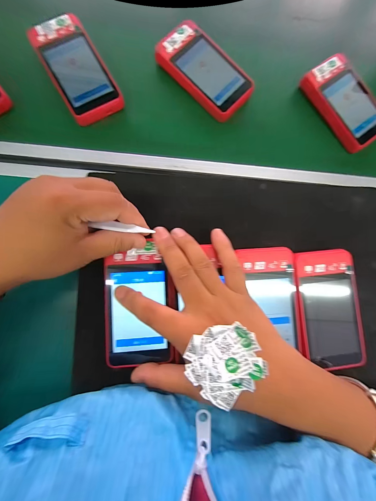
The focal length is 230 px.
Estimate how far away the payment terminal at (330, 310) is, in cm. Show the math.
Edge pixels: (321, 250), (337, 370)
Actual size ≈ 12.7 cm
Size in the image = √((337 − 321)² + (370 − 250)²) = 121 px
Distance = focal length × actual size / size in the image = 230 × 12.7 / 121 = 24.1 cm
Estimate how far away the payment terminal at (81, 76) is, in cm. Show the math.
Edge pixels: (47, 20), (104, 118)
Actual size ≈ 13.4 cm
Size in the image = √((104 − 47)² + (118 − 20)²) = 113 px
Distance = focal length × actual size / size in the image = 230 × 13.4 / 113 = 27.3 cm
